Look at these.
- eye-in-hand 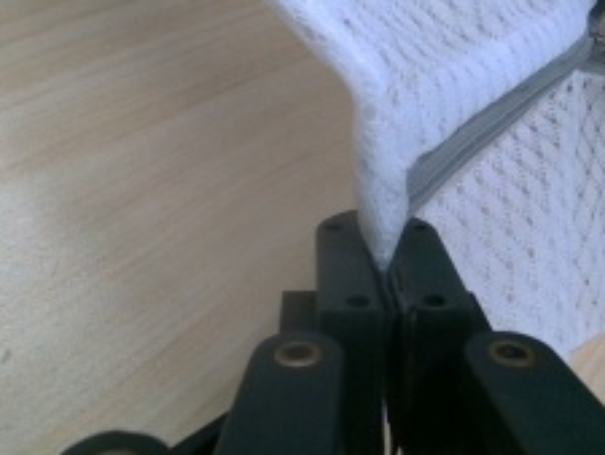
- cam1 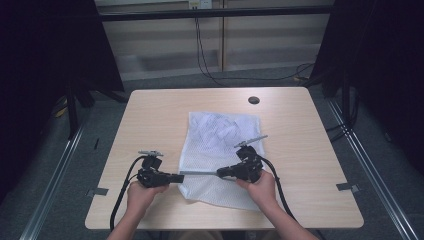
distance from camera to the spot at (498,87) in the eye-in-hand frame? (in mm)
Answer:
Approximately 140 millimeters
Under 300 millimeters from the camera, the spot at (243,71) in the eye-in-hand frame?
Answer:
Yes
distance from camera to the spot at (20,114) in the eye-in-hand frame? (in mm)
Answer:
Approximately 123 millimeters
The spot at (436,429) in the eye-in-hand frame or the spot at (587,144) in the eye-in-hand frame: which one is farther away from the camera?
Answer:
The spot at (587,144) in the eye-in-hand frame
